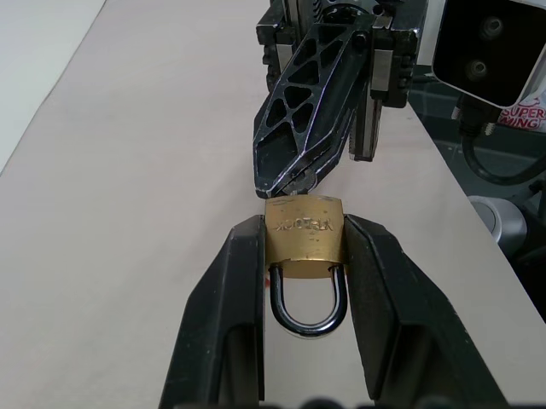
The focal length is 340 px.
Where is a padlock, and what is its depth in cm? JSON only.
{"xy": [304, 223], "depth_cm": 8.8}
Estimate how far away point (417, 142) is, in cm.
29.8
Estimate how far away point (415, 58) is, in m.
0.122
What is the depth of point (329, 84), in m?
0.111
